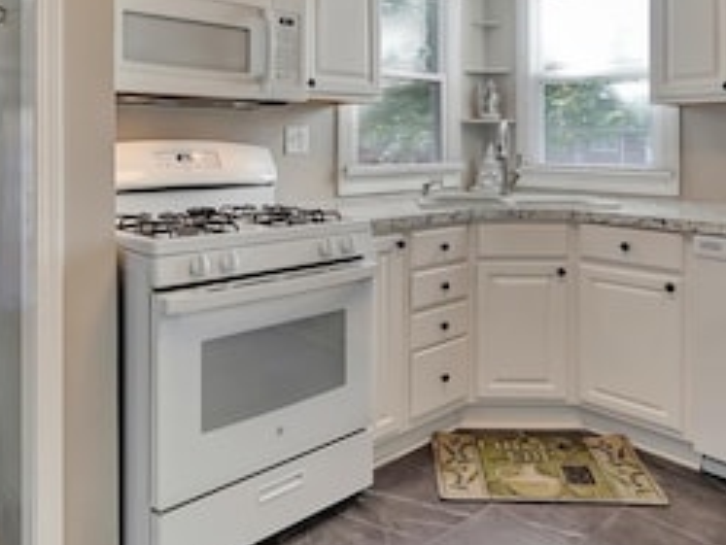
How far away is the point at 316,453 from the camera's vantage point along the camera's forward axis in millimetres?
2234

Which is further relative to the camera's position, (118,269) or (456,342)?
(456,342)

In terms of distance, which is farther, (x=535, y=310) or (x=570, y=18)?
(x=570, y=18)

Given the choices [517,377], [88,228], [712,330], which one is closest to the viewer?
[88,228]

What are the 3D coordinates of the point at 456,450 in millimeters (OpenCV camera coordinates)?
(363, 635, 2760)

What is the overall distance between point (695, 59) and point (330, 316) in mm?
1846

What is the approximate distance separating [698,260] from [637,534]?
92cm

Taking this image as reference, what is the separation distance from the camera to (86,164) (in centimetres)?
176

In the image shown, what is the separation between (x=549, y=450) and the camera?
108 inches

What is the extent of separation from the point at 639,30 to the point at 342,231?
202cm

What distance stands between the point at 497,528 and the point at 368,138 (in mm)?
1761

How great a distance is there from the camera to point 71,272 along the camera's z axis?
1790 millimetres

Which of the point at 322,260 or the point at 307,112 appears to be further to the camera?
the point at 307,112

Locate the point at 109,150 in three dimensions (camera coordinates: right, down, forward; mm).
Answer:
(-683, -349, 1799)

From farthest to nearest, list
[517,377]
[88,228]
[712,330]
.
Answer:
[517,377]
[712,330]
[88,228]

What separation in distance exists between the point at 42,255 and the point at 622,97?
107 inches

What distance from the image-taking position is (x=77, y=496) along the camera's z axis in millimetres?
1929

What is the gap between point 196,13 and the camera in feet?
6.84

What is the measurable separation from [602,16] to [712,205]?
1.11 m

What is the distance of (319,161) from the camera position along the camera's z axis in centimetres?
297

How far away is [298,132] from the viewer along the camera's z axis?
2855 mm

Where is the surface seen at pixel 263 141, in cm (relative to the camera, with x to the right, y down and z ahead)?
(-41, -57, 275)

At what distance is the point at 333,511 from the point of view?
238 cm
